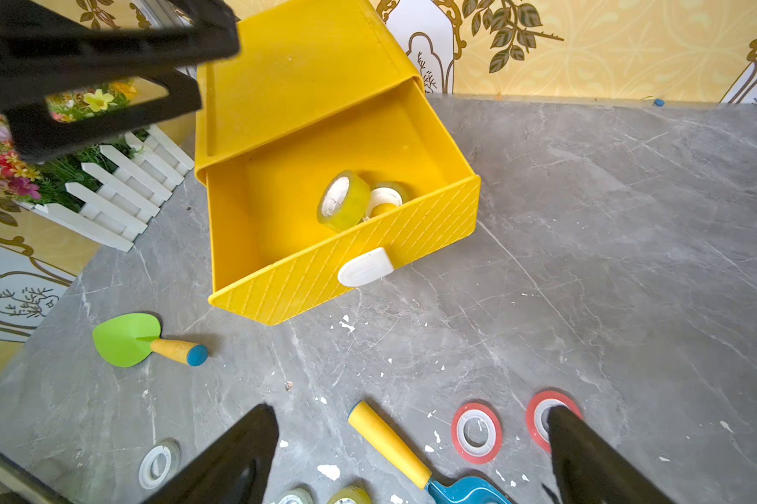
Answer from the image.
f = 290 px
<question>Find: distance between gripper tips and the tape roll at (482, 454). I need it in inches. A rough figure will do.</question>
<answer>10 in</answer>
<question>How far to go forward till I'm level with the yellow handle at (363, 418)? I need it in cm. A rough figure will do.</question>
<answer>14 cm</answer>
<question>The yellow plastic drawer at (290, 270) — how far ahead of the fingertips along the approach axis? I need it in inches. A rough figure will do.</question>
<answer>4 in</answer>
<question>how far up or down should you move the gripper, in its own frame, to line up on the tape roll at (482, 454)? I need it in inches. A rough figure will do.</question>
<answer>Down 8 in</answer>
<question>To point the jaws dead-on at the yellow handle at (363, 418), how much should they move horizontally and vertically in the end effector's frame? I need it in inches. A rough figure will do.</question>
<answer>Left 2 in / down 7 in</answer>
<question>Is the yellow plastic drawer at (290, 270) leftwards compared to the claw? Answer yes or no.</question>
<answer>Yes</answer>
